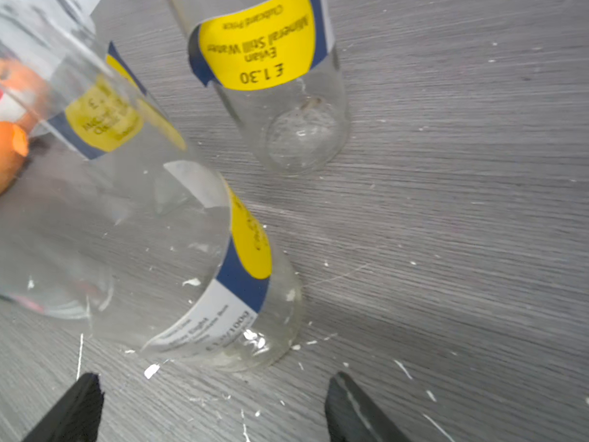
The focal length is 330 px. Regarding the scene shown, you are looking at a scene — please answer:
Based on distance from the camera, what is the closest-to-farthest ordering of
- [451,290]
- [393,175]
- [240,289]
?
1. [240,289]
2. [451,290]
3. [393,175]

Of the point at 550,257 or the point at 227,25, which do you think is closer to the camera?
the point at 227,25

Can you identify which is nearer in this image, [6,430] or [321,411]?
[321,411]

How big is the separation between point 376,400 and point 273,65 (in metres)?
0.152

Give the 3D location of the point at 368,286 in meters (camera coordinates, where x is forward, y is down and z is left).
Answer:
(0.190, 0.032, -0.037)

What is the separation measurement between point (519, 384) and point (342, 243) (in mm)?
90

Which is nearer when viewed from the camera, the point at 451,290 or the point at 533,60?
the point at 451,290

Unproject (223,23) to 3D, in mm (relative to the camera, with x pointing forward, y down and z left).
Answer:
(127, -76, 30)

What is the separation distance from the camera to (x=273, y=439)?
0.562 ft

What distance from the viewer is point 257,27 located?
130mm

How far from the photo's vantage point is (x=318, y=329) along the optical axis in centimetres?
18.8

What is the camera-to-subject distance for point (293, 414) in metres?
0.174

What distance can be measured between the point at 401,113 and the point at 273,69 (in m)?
0.114

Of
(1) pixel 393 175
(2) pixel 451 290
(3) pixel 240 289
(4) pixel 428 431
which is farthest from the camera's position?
(1) pixel 393 175

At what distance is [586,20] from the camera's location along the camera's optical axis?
8.76 inches

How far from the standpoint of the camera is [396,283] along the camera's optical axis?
0.187 meters

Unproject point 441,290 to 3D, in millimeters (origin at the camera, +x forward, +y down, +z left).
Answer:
(181, 30, -68)

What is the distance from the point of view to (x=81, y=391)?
75 mm

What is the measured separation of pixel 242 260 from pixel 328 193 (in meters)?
0.114

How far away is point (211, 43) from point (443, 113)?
5.98 inches

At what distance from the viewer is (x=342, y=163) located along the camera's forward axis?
0.751 ft

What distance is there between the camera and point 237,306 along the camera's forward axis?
0.119m
